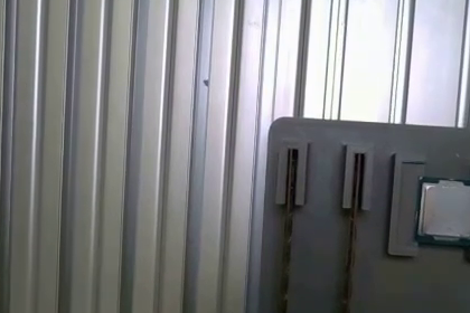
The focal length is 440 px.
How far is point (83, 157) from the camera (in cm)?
27.1
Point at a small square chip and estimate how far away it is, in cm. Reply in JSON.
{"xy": [449, 204], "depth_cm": 24.4}
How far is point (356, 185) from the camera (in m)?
0.25
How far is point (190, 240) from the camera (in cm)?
27.2
